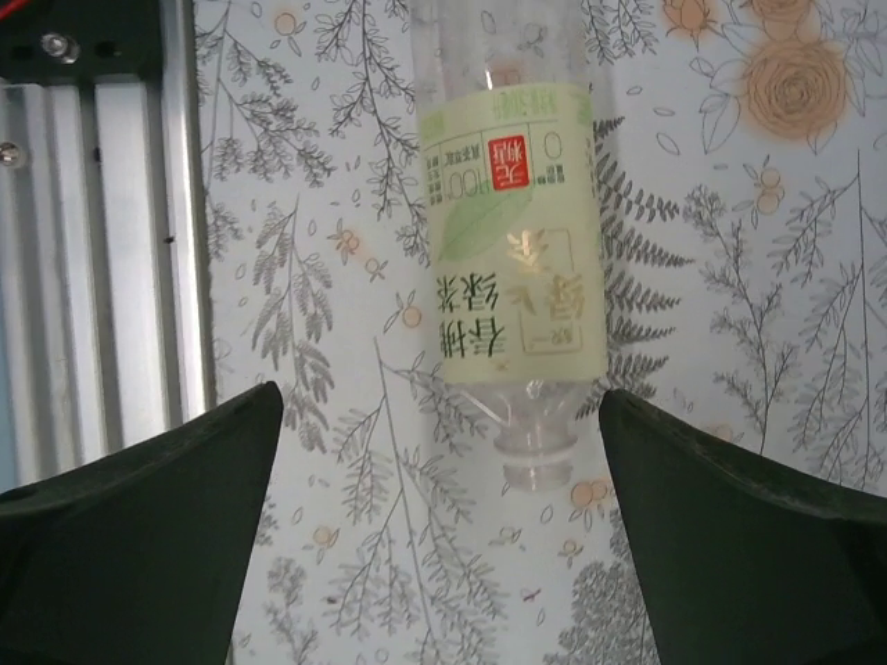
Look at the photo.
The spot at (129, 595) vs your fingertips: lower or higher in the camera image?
The spot at (129, 595) is lower in the camera image.
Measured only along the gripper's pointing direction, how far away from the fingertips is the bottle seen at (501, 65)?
Roughly 4.1in ahead of the tips.
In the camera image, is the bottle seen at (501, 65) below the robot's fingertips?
No.
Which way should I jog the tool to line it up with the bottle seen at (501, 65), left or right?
Looks like right.
